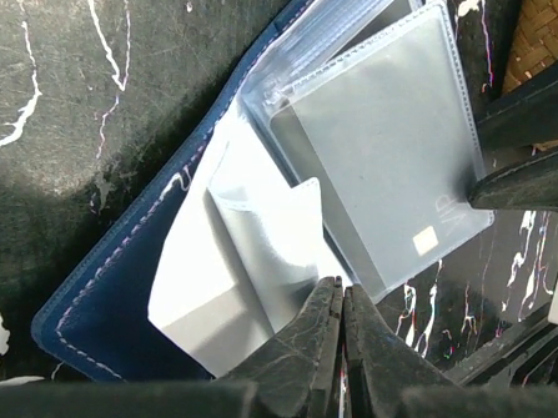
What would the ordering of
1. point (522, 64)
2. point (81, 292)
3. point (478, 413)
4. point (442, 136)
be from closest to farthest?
point (478, 413), point (81, 292), point (442, 136), point (522, 64)

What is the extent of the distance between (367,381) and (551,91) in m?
0.130

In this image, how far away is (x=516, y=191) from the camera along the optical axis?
166mm

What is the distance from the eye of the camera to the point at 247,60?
5.84 inches

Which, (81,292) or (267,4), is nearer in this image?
(81,292)

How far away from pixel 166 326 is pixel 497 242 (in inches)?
9.41

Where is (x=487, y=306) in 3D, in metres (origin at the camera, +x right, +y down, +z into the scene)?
(0.127, 0.059, 0.314)

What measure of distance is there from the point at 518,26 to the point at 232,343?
8.45 inches

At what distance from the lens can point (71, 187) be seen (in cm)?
12.5

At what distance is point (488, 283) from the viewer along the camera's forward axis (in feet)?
1.013

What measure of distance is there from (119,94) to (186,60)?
0.78 inches

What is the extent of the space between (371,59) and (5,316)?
4.09 inches

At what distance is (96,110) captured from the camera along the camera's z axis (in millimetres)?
126

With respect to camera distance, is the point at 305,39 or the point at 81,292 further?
the point at 305,39

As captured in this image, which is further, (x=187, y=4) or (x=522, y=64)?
(x=522, y=64)

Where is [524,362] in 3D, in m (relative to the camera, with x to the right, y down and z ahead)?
(0.189, 0.118, 0.390)

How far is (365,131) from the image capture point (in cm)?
15.1

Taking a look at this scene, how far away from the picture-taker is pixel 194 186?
4.88 inches

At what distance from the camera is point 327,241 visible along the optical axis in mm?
171

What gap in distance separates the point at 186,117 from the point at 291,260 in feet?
0.147

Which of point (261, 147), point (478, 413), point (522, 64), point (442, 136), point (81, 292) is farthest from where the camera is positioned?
point (522, 64)

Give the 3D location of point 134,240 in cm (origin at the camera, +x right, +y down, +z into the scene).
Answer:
(-3.1, 0.7, 12.1)

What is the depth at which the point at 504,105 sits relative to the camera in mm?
172
